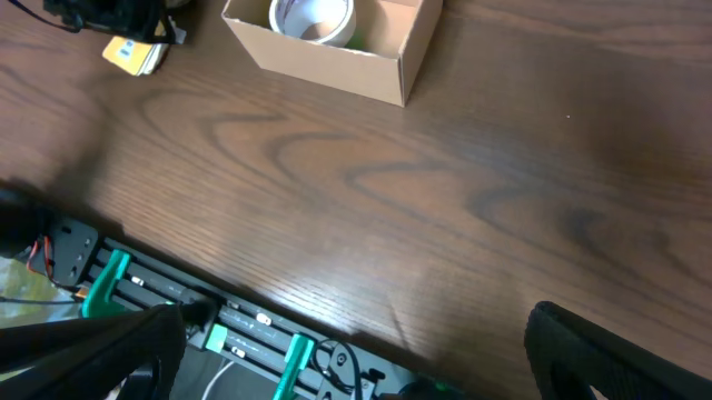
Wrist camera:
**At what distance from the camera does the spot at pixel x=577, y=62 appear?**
~0.388m

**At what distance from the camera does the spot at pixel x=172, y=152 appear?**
~0.449m

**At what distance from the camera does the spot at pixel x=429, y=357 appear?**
~0.348m

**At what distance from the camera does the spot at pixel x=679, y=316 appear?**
~0.321m

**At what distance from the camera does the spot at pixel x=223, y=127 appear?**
~0.445m

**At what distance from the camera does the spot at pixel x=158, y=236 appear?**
~0.428m

